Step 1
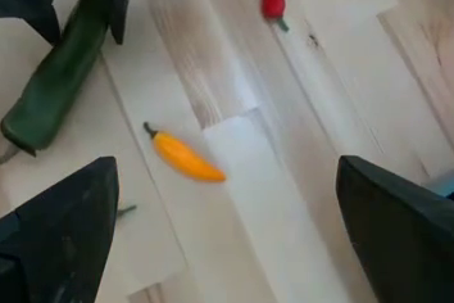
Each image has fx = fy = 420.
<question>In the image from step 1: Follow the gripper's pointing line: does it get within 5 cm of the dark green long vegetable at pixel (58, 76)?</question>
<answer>No</answer>
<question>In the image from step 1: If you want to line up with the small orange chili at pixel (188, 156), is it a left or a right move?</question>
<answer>Left</answer>
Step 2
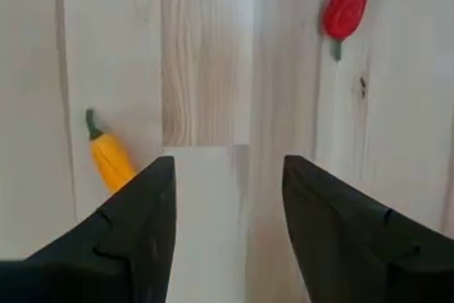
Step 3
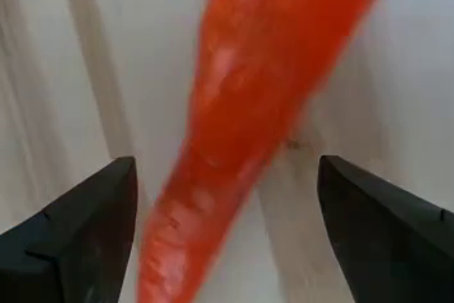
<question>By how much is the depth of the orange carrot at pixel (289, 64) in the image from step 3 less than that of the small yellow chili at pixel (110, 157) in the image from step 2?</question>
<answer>10.9 cm</answer>
